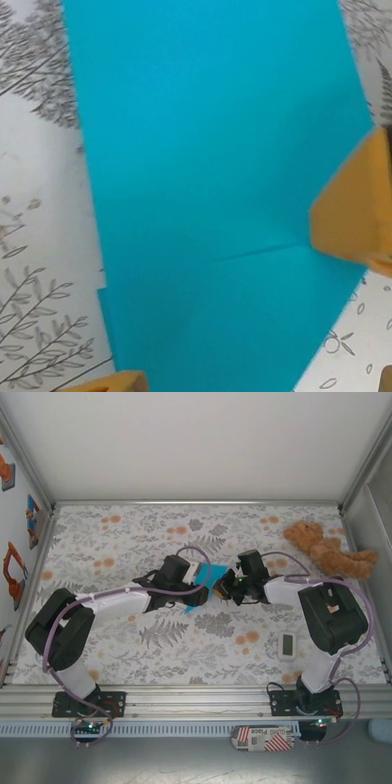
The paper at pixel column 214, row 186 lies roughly 75 mm from the fingertips.
